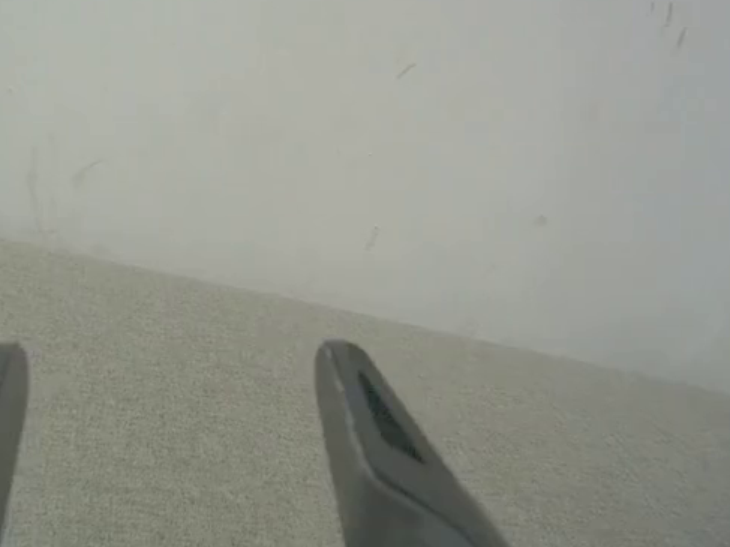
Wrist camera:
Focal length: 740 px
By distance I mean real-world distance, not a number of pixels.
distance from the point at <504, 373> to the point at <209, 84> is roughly 27.5 cm
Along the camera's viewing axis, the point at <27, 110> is 49.0 cm out.
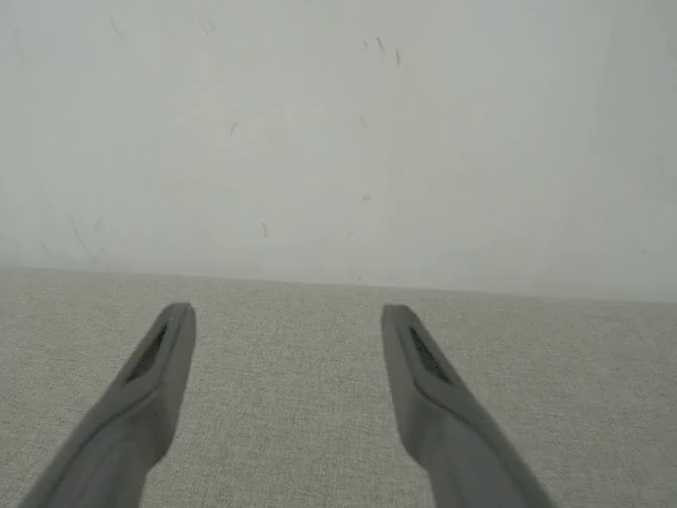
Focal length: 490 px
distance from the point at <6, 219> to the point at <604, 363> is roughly 73.4 cm
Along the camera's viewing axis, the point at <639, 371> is 37.0 cm out.
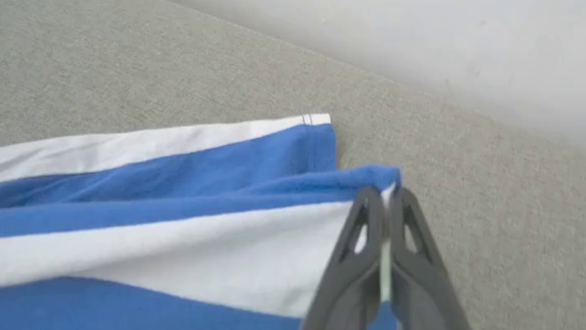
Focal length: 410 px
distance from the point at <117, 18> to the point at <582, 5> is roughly 39.3 cm
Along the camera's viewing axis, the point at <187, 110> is 31.2 cm out.
